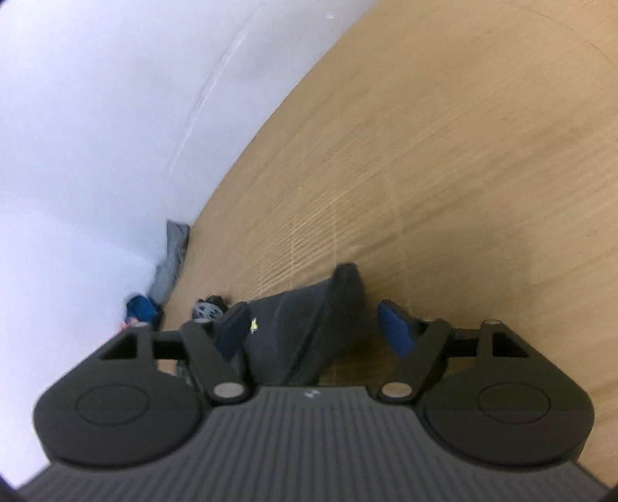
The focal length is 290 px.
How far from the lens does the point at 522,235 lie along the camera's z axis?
0.11 metres

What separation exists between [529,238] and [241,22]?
49.1 cm

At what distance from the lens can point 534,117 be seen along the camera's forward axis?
11.5 cm

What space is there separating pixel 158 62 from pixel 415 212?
1.743 feet

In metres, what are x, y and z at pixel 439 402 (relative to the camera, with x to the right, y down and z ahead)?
(0.027, 0.031, 0.053)

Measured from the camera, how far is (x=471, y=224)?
13.6 cm

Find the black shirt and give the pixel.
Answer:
[309, 328]

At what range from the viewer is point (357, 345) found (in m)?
0.16

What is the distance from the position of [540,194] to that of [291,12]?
444 mm

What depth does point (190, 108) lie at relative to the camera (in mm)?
481

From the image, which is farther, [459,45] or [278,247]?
[278,247]

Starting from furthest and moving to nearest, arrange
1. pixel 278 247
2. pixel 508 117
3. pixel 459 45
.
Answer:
pixel 278 247 > pixel 459 45 > pixel 508 117

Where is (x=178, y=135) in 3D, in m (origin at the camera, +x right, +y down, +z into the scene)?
(-0.299, -0.274, 0.538)

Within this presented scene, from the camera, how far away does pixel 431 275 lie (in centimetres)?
14.7

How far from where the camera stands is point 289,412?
0.05 meters

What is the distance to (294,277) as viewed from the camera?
0.27 m

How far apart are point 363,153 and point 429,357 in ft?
0.70

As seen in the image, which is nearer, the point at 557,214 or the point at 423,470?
the point at 423,470
